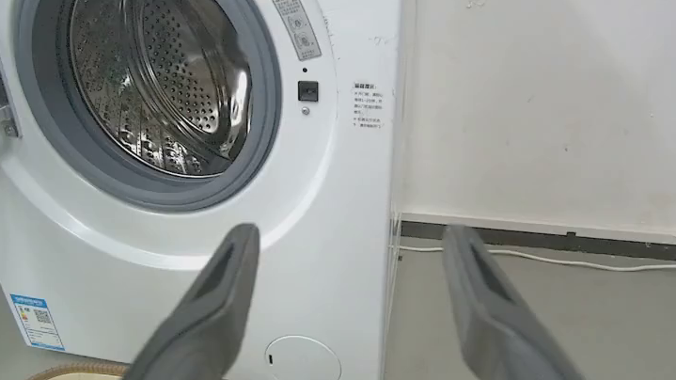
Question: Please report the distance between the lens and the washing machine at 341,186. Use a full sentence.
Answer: The camera sees the washing machine at 341,186 at a depth of 52.0 cm.

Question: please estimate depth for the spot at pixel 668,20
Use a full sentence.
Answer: Relative to the camera, the spot at pixel 668,20 sits at a depth of 84.7 cm.

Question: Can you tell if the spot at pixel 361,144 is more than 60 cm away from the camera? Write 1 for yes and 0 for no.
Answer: 0

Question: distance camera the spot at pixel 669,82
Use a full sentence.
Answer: The spot at pixel 669,82 sits 88.8 cm from the camera.

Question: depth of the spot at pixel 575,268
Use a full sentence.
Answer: The depth of the spot at pixel 575,268 is 101.9 cm.

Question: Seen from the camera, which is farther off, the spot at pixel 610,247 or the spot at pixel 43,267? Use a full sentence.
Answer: Comparing how far the spot at pixel 610,247 and the spot at pixel 43,267 are from the camera, the farther is the spot at pixel 610,247.

